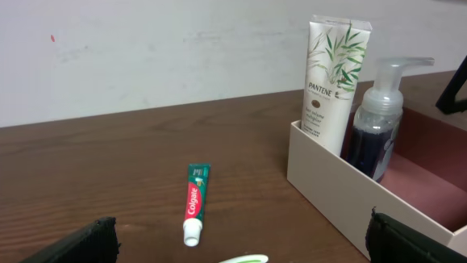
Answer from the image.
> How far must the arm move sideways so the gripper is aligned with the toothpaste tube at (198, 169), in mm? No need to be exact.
left by 57 mm
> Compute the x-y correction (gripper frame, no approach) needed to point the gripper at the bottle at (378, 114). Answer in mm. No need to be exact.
right by 163 mm, down by 37 mm
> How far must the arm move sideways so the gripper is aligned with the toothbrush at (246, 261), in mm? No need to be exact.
right by 10 mm
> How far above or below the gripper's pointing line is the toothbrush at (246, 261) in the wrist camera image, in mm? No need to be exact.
down by 154 mm
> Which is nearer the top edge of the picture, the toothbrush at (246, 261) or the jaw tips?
the jaw tips
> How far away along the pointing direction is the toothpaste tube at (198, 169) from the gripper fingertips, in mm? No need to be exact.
254 mm
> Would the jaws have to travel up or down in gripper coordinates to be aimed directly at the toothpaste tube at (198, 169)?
down
